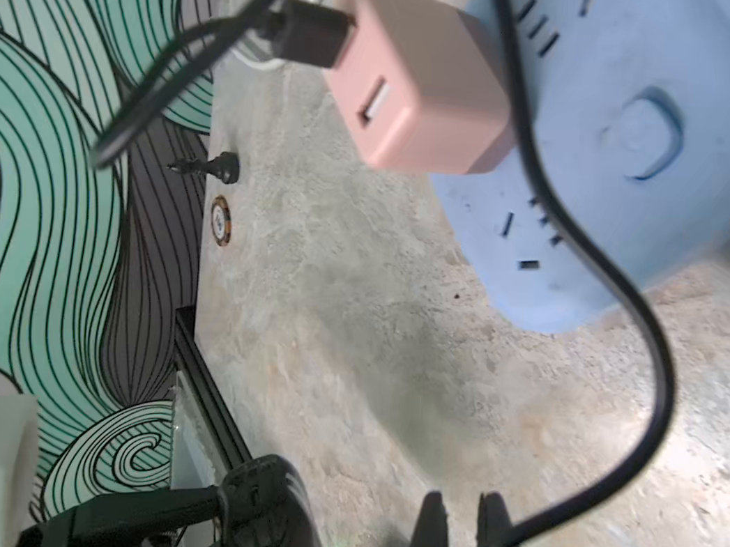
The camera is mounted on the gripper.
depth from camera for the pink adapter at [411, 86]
Approximately 0.10 meters
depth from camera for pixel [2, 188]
Approximately 0.43 meters
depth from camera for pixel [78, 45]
Approximately 0.41 meters
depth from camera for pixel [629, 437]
Approximately 0.14 meters
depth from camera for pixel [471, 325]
Approximately 0.19 meters
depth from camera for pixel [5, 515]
Approximately 0.14 meters
